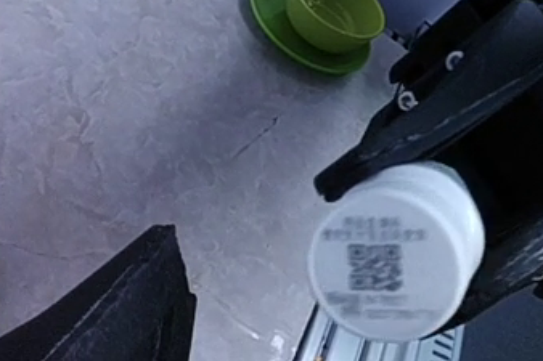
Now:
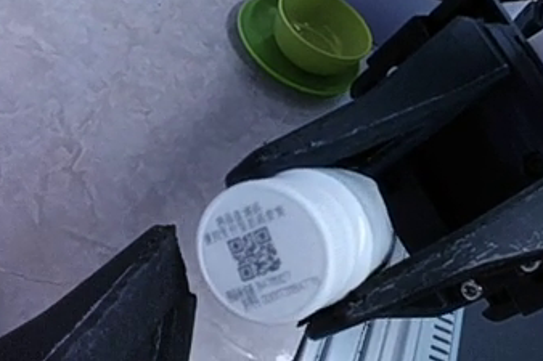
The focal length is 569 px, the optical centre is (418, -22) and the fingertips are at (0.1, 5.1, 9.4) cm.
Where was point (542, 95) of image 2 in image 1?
out of view
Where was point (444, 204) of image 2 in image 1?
[496, 180]
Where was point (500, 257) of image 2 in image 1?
out of view
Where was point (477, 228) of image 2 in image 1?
out of view
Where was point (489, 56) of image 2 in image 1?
out of view
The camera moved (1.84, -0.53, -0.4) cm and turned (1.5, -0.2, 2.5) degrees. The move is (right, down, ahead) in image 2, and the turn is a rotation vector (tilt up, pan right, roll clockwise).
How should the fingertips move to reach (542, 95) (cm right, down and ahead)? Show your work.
Match in image 1: out of view, so can't triangulate
Depth: about 15.5 cm
Right of the camera: about 3.5 cm
Down from the camera: about 3.3 cm
Offset = (right, down, depth) - fingertips = (3.5, 3.3, 15.5) - (0.1, 5.1, 9.4) = (3.4, -1.8, 6.1) cm
Is that point where the fingertips would close? no
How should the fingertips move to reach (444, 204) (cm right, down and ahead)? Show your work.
Match in image 1: (496, 180)
Lens distortion: large, but it has little effect on this depth
Corrected for the turn = (496, 180) rotated by (-1.5, 0.2, -2.5) degrees = (508, 193)
Shift in x = 508 - 444 = 64 px
Pixels from centre = 508 - 418 = 90 px
Depth = (focal length * move right - pixels from centre * move ahead) / shift = (569 * 1.84 - 90 * (-0.4)) / 64 = (1046.96 - (-36)) / 64 = 1082.96 / 64 = 16.9 cm
Right of the camera: about 0.8 cm
Down from the camera: about 7.2 cm
Offset = (right, down, depth) - fingertips = (0.8, 7.2, 16.9) - (0.1, 5.1, 9.4) = (0.7, 2.1, 7.5) cm
Is that point where the fingertips would close? no
